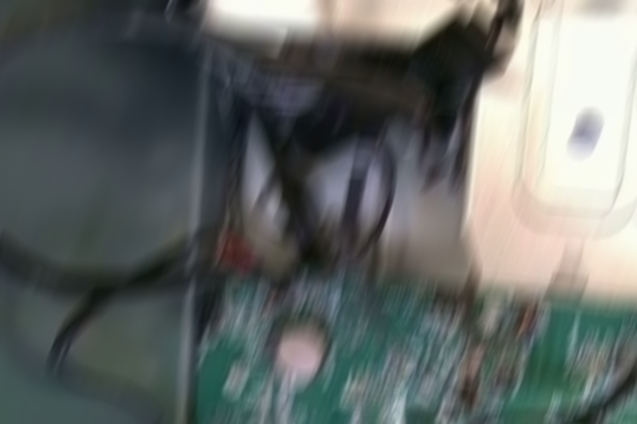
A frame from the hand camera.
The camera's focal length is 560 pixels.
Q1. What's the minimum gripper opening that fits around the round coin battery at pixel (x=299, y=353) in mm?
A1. 22

